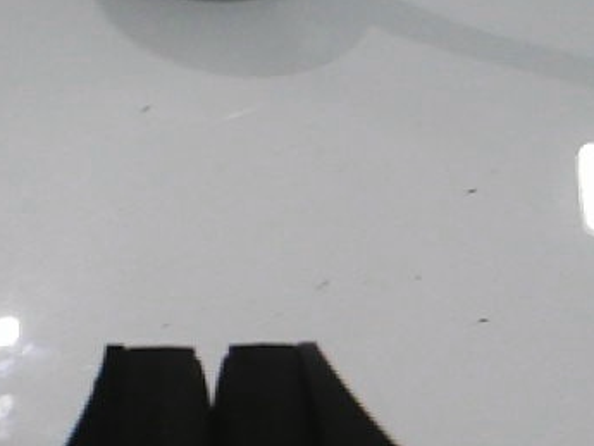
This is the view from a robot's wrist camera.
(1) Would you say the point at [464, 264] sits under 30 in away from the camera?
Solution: Yes
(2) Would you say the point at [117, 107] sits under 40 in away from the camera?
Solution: Yes
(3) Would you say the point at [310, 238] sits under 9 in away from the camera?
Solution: No
